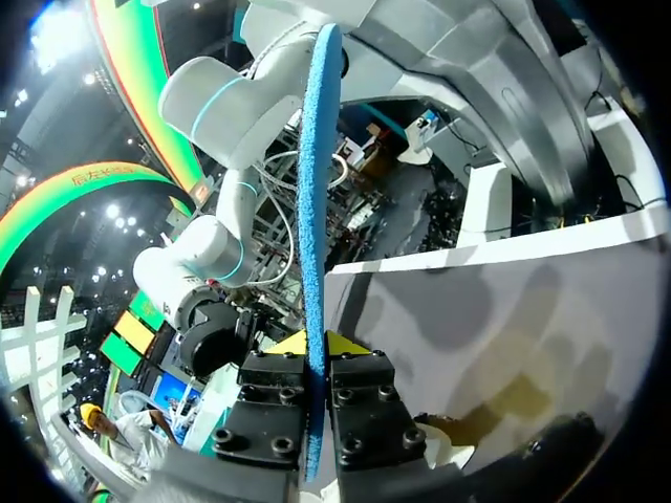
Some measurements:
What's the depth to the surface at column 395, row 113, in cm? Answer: 95.8
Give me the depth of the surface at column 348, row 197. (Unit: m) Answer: 3.020
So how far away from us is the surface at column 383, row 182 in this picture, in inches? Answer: 142.0
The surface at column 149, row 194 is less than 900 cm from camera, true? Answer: yes
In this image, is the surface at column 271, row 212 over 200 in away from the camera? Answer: no
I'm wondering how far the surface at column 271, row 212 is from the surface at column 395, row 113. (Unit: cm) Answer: 172.7
